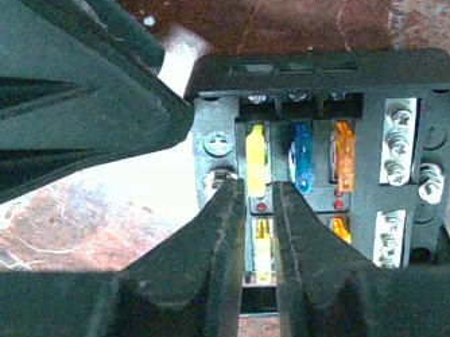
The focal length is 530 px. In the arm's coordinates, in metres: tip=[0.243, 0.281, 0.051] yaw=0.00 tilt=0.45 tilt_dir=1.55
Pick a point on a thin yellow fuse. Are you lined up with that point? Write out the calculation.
Thin yellow fuse: pixel (256, 179)
Where the gripper would land: (243, 167)
Offset right in the picture ≈ 0.005 m
Offset up in the picture ≈ -0.002 m
Picture right, in the arm's axes = (cos(yaw), sin(yaw)) = (cos(0.00), sin(0.00)) = (1.000, 0.000)
Picture up, in the arm's axes = (-sin(yaw), cos(yaw)) = (0.000, 1.000)
Move = offset right * picture right + offset up * picture up = 0.005 * (1.000, 0.000) + (-0.002) * (0.000, 1.000) = (0.005, -0.002) m
Target = tip + move = (0.243, 0.281) + (0.005, -0.002) = (0.248, 0.279) m
Length of the move = sqrt(0.005^2 + (-0.002)^2) = 0.005 m
Lined up (within 0.02 m)? 0.005 < 0.02, so yes
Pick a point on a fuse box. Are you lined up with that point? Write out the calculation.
Fuse box: pixel (356, 127)
Where the gripper would land: (243, 167)
Offset right in the picture ≈ 0.034 m
Offset up in the picture ≈ 0.013 m
Picture right, in the arm's axes = (cos(yaw), sin(yaw)) = (cos(0.00), sin(0.00)) = (1.000, 0.000)
Picture up, in the arm's axes = (-sin(yaw), cos(yaw)) = (0.000, 1.000)
Move = offset right * picture right + offset up * picture up = 0.034 * (1.000, 0.000) + 0.013 * (0.000, 1.000) = (0.034, 0.013) m
Target = tip + move = (0.243, 0.281) + (0.034, 0.013) = (0.277, 0.294) m
Length of the move = sqrt(0.034^2 + 0.013^2) = 0.036 m
Lined up (within 0.02 m)? 0.036 >= 0.02, so no
